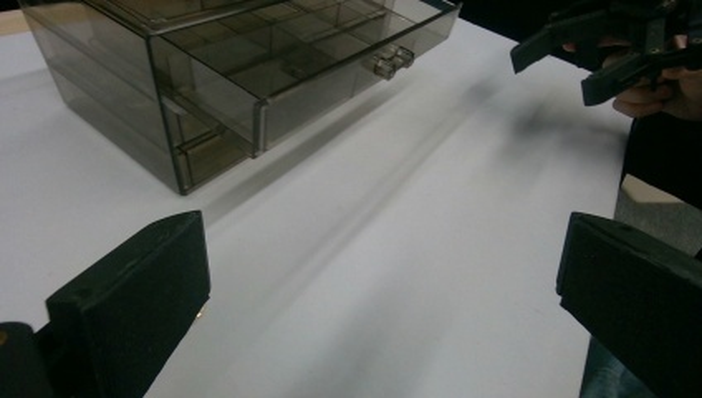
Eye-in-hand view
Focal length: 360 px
The additional distance from the camera to the spot at (x=328, y=357), beyond the spot at (x=149, y=317), is 11.9 centimeters.
The additional distance from the camera to the spot at (x=96, y=77), beyond the spot at (x=221, y=90), is 5.0 centimeters.
The additional distance from the camera to the spot at (x=282, y=116), beyond the spot at (x=146, y=309), is 10.0 centimeters.
The Euclidean distance from the spot at (x=221, y=90) to the spot at (x=282, y=116) measures 2.9 centimeters.
distance from the spot at (x=146, y=309) to the spot at (x=252, y=120) is roughly 10.5 centimeters
The depth of the spot at (x=252, y=120) is 15.5 centimeters.
The spot at (x=328, y=357) lies at a distance from the spot at (x=149, y=317) of about 13.6 centimeters.
